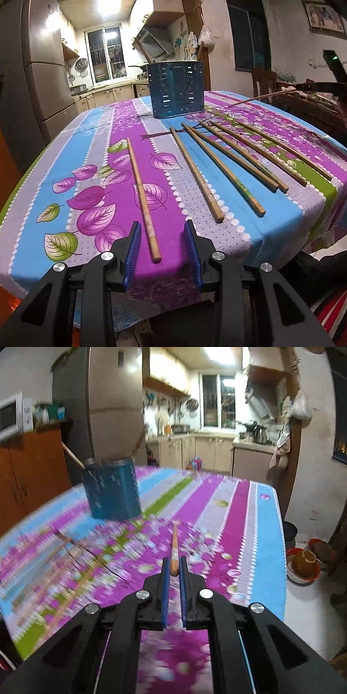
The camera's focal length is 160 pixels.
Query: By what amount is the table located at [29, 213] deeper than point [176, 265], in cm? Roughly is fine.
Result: Looks like 4 cm.
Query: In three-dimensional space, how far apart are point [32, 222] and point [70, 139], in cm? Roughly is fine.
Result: Approximately 27 cm.
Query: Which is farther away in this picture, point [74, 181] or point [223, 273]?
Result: My answer is point [74, 181].
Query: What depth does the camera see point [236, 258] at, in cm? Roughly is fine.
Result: The camera is 11 cm from point [236, 258].
